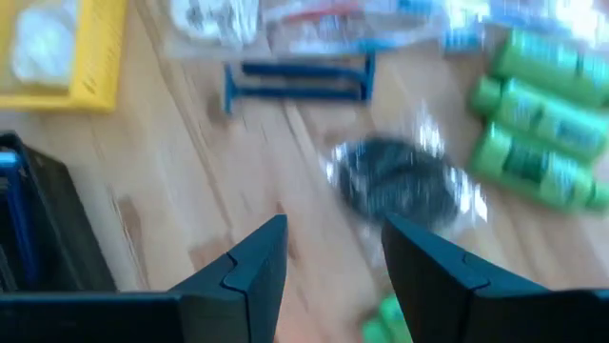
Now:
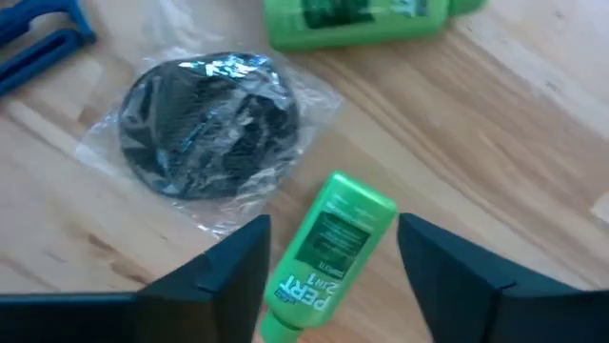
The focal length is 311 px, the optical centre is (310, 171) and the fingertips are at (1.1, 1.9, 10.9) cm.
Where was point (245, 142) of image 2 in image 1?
[414, 204]
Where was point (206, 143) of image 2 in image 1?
[394, 193]
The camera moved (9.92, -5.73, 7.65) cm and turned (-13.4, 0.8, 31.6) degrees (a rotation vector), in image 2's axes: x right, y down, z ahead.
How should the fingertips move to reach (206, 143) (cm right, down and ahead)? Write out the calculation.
In image 1: (394, 193)
Lens distortion: small
Corrected for the turn = (394, 193) rotated by (13.4, -0.8, -31.6) degrees = (371, 76)
Parallax in x = 371 - 206 = 165 px
Pixels from centre = 371 - 310 = 61 px
Depth = (focal length * move right - pixels from centre * move ahead) / parallax = (311 * 9.92 - 61 * 7.65) / 165 = (3085.12 - 466.65) / 165 = 2618.47 / 165 = 15.9 cm
Right of the camera = (x - centre x) * depth / focal length = (206 - 310) * 15.9 / 311 = -5.3 cm
Down from the camera = (y - centre y) * depth / focal length = (143 - 171) * 15.9 / 311 = -1.4 cm
From the fingertips = (right, down, depth) - fingertips = (-5.3, -1.4, 15.9) - (1.1, 1.9, 10.9) = (-6.4, -3.3, 5.0) cm
Would closing now pinch that exact spot? no
